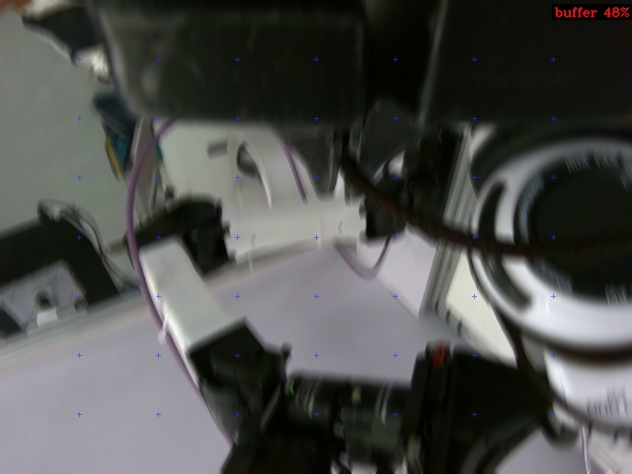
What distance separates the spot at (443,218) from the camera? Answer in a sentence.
The camera is 623 millimeters from the spot at (443,218).

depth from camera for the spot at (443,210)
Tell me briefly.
Roughly 615 millimeters from the viewpoint.

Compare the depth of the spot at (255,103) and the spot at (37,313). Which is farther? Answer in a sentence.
I'd go with the spot at (37,313).

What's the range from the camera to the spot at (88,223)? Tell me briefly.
Roughly 720 millimeters from the viewpoint.

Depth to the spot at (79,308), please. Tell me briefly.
Roughly 769 millimeters from the viewpoint.

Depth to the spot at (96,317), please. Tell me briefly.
Approximately 759 millimeters.

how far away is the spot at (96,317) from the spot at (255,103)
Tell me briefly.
About 868 millimeters.

